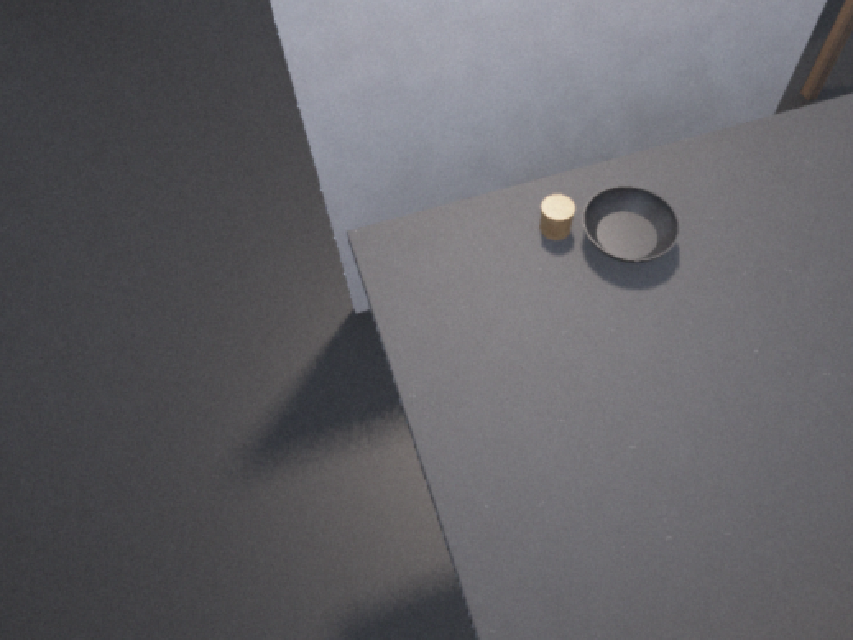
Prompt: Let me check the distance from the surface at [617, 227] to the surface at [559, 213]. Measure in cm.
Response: 10.0

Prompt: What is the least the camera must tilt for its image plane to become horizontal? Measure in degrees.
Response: 32

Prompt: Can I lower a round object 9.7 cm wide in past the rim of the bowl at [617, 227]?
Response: yes

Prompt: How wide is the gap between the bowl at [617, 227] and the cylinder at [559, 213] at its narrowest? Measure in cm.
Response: 1.3

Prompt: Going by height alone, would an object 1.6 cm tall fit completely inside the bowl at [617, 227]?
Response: yes

